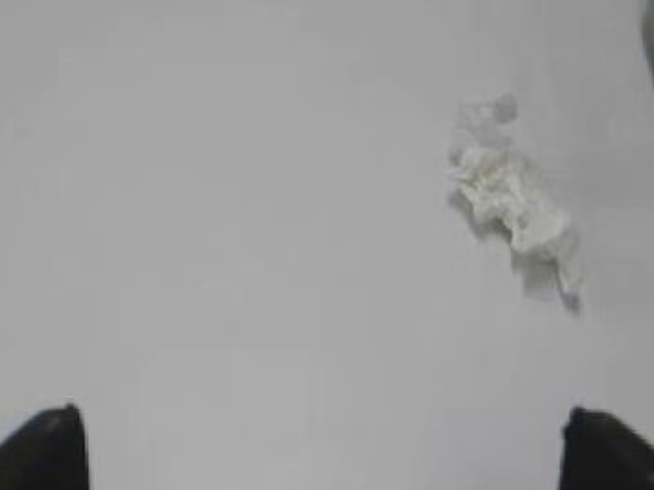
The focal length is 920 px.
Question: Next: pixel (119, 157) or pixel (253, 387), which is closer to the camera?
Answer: pixel (253, 387)

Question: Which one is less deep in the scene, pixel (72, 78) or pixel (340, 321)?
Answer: pixel (340, 321)

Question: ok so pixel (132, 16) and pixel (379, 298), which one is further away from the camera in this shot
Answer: pixel (132, 16)

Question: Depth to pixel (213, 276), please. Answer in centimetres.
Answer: 40.3

